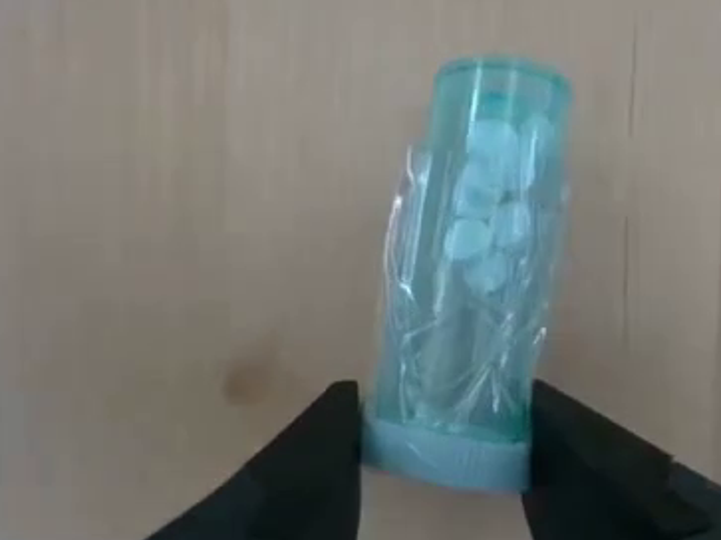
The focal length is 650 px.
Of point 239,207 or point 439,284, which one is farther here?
point 239,207

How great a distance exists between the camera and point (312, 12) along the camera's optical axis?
12.0 cm

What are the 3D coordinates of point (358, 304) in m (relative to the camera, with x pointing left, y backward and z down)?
(0.000, -0.120, 0.007)

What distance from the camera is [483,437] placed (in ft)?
0.296

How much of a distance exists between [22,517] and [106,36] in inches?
3.64

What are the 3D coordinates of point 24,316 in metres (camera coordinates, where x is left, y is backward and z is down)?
(0.063, -0.124, 0.009)

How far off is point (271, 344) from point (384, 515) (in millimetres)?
39

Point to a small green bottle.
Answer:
(471, 272)

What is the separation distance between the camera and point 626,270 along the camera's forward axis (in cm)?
11.7

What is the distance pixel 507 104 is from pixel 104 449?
96mm

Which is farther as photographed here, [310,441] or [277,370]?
[277,370]

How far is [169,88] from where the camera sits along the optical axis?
122mm

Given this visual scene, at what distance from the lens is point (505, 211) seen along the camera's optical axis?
3.71 inches

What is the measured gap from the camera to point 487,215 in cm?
9.4

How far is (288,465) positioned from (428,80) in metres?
0.077

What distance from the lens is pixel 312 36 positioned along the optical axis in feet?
0.395

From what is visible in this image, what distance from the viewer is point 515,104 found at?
96 millimetres
